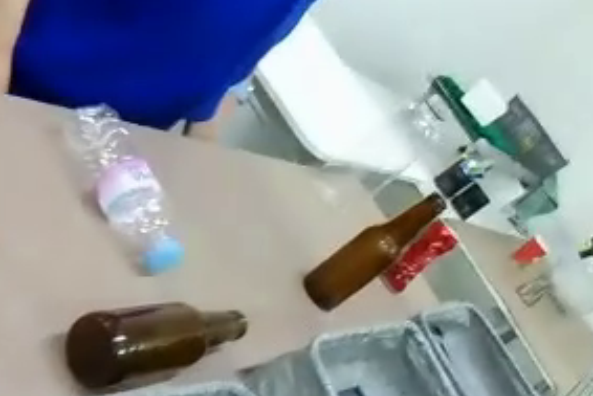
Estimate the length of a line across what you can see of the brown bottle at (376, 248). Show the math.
Real span ≈ 19.3 cm
Edge pixels: (311, 298), (443, 199)
Span in pixels = √((443 - 311)² + (298 - 199)²) = 165 px
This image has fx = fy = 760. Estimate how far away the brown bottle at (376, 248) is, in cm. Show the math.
Distance from the camera = focal length × real span / span in pixels = 760 × 19.3 / 165 = 88.9 cm
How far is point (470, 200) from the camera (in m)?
2.200
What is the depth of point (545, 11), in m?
3.078
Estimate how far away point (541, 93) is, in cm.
335.0
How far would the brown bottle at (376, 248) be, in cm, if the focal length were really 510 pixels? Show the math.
Distance from the camera = focal length × real span / span in pixels = 510 × 19.3 / 165 = 59.7 cm
